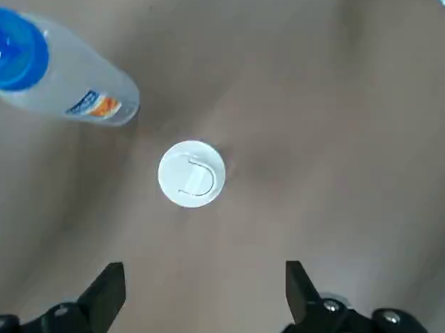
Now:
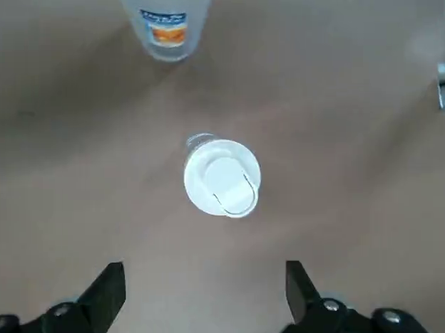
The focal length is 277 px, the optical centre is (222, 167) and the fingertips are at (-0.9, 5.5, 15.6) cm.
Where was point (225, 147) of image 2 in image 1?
[175, 151]
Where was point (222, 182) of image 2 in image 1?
[179, 177]
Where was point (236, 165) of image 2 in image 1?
[183, 158]
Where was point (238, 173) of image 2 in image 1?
[187, 163]
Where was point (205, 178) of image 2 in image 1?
[165, 181]
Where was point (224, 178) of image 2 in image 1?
[179, 173]
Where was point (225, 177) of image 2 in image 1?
[179, 172]
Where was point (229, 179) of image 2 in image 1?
[183, 171]
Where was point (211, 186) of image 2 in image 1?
[173, 184]
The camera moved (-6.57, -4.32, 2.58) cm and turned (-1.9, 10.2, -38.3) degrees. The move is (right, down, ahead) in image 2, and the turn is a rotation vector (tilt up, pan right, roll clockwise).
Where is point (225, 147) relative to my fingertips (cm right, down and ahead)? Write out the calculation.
In image 1: (175, 151)
Lens distortion: small
With the camera's turn undone = (175, 151) rotated by (1.9, -10.2, 38.3) degrees = (150, 98)
Shift in x = 150 - 225 = -75 px
Pixels from centre = 150 - 222 = -72 px
Depth = (focal length * move right - pixels from centre * move ahead) / shift = (277 * (-6.57) - (-72) * 2.58) / (-75) = (-1819.89 - (-185.76)) / (-75) = -1634.13 / (-75) = 21.8 cm
Right of the camera = (x - centre x) * depth / focal length = (225 - 222) * 21.8 / 277 = 0.2 cm
Down from the camera = (y - centre y) * depth / focal length = (147 - 167) * 21.8 / 277 = -1.6 cm
From the fingertips = (right, down, depth) - fingertips = (0.2, -1.6, 21.8) - (-0.9, 5.5, 15.6) = (1.1, -7.1, 6.2) cm
Would the fingertips close on that exact spot? no
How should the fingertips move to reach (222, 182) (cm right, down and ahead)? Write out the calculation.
In image 1: (179, 177)
Lens distortion: small
With the camera's turn undone = (179, 177) rotated by (1.9, -10.2, 38.3) degrees = (136, 122)
Shift in x = 136 - 222 = -86 px
Pixels from centre = 136 - 222 = -86 px
Depth = (focal length * move right - pixels from centre * move ahead) / shift = (277 * (-6.57) - (-86) * 2.58) / (-86) = (-1819.89 - (-221.88)) / (-86) = -1598.01 / (-86) = 18.6 cm
Right of the camera = (x - centre x) * depth / focal length = (222 - 222) * 18.6 / 277 = 0.0 cm
Down from the camera = (y - centre y) * depth / focal length = (182 - 167) * 18.6 / 277 = 1.0 cm
From the fingertips = (right, down, depth) - fingertips = (0.0, 1.0, 18.6) - (-0.9, 5.5, 15.6) = (0.9, -4.5, 3.0) cm
Would the fingertips close on that exact spot? no
